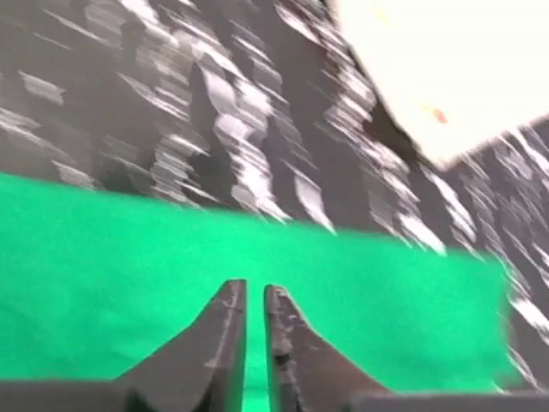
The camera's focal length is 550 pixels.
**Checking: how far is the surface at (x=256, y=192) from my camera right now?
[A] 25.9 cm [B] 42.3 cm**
B

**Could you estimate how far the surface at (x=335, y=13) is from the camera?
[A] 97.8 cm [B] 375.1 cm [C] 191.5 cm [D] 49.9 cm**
D

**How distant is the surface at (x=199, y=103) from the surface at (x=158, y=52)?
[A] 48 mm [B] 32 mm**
A

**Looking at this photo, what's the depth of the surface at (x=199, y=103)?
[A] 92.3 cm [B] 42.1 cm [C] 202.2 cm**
B

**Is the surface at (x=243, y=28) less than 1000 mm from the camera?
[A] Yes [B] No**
A

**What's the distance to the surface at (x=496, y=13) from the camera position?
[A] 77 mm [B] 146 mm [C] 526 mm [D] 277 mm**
C

